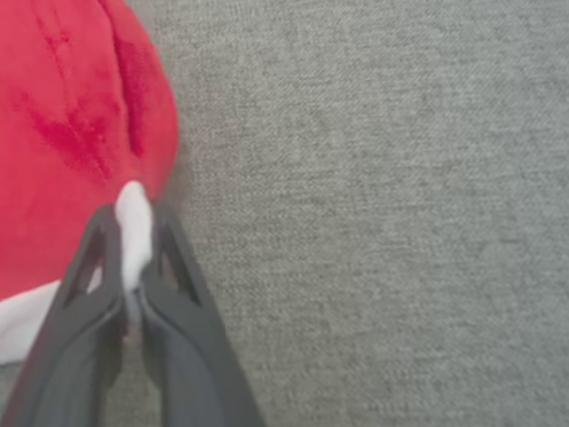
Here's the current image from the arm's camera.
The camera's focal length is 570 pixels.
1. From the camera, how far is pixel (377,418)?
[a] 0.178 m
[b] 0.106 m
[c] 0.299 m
b
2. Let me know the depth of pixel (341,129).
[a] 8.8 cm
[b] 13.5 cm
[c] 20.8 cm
b
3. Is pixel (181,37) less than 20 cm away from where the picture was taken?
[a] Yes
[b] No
a
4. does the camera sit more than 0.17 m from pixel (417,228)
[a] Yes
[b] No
b
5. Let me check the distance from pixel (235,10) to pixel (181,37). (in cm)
1.7 cm
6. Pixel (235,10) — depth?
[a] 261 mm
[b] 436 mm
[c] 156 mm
c
